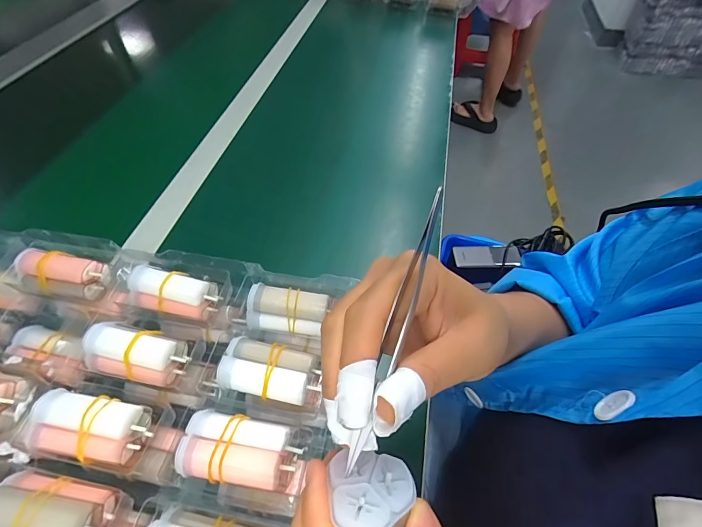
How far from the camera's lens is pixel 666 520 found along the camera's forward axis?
0.154 metres

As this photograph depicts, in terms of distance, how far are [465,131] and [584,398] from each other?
182.1 cm

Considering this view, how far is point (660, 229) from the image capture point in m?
0.232

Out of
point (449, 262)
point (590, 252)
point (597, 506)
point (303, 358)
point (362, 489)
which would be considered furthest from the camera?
point (449, 262)

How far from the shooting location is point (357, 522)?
140 mm

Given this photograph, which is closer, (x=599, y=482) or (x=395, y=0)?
(x=599, y=482)

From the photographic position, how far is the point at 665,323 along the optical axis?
0.166 metres

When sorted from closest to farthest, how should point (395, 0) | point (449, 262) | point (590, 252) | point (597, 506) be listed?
point (597, 506)
point (590, 252)
point (449, 262)
point (395, 0)

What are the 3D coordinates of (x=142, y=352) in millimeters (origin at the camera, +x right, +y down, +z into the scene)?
(-142, 61, 254)

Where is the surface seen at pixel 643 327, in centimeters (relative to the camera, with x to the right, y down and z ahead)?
(13.7, 3.0, 17.4)

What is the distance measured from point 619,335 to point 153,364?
10.92 inches

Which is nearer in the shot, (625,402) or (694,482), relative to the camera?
(694,482)

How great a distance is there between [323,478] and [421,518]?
4.3cm

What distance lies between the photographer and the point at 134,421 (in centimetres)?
23.1

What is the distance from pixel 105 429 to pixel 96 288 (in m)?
0.126

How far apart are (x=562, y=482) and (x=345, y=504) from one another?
0.121 m

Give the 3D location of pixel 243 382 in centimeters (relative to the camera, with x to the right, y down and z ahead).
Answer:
(-7.0, 7.8, 24.4)

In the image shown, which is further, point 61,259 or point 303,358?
point 61,259

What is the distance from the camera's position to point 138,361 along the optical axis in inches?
9.94

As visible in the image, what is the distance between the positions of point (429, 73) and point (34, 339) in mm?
648

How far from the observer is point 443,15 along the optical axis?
80.0cm

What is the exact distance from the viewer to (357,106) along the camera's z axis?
2.553ft

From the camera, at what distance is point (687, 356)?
0.158m
